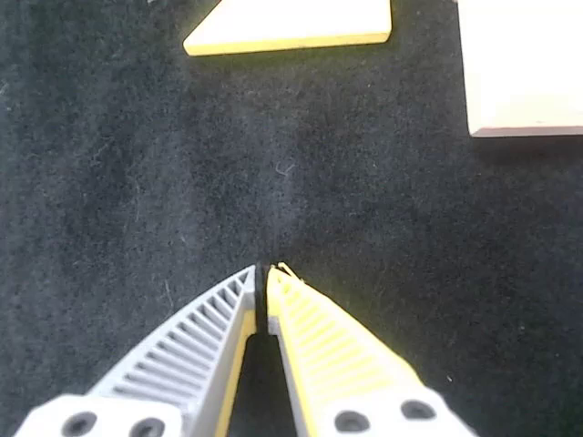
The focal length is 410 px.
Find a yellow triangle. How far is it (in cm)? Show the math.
Location: (291, 25)
Edge pixels: (194, 29), (391, 16)
Size in pixels = √((391 - 194)² + (29 - 16)²) = 197 px
Real size ≈ 6.4 cm
Depth = focal length × real size / size in pixels = 410 × 6.4 / 197 = 13.3 cm
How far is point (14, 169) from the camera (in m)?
0.137
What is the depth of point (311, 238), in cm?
13.1
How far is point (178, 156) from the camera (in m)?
0.136
